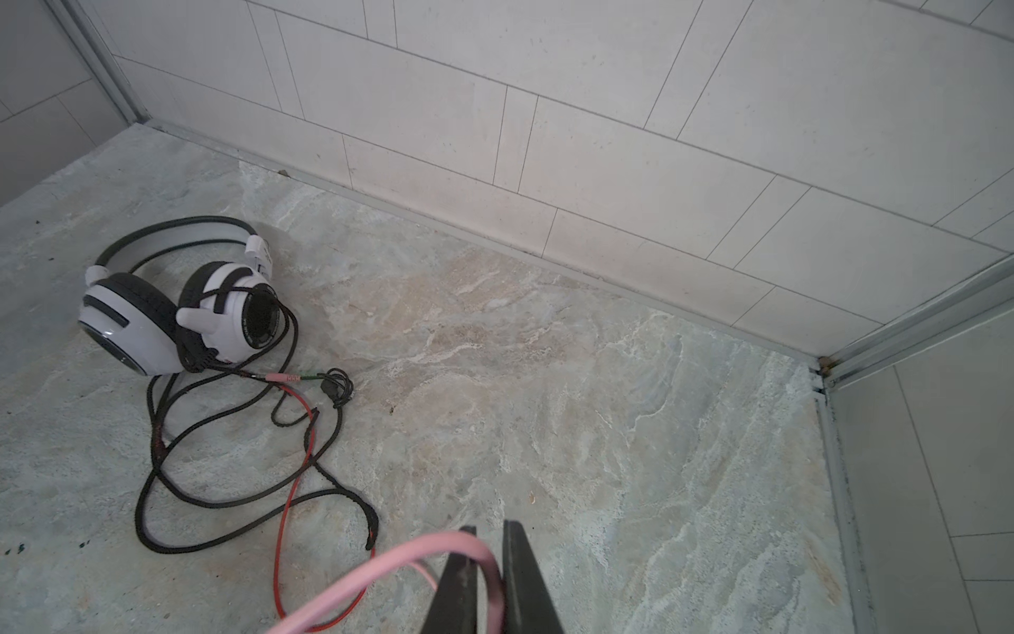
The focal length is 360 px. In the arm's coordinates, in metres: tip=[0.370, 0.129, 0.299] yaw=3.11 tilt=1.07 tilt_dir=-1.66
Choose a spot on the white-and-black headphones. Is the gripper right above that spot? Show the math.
White-and-black headphones: at (163, 337)
Spot straight below the gripper: (450, 587)
Gap right in the picture ≈ -0.280 m
Gap up in the picture ≈ 0.181 m
Picture right, in the arm's axes = (cos(yaw), sin(yaw)) = (cos(3.11), sin(3.11)) = (-1.000, 0.032)
Picture up, in the arm's axes = (-sin(yaw), cos(yaw)) = (-0.032, -1.000)
Move = gap right × picture right + gap up × picture up = -0.280 × (-1.000, 0.032) + 0.181 × (-0.032, -1.000) = (0.274, -0.190) m
New position = tip + move = (0.370, 0.129) + (0.274, -0.190) = (0.644, -0.061) m
Length of the move = √(0.274² + (-0.190)²) = 0.333 m
Lined up (within 0.02 m)? 0.333 ≥ 0.02, so no
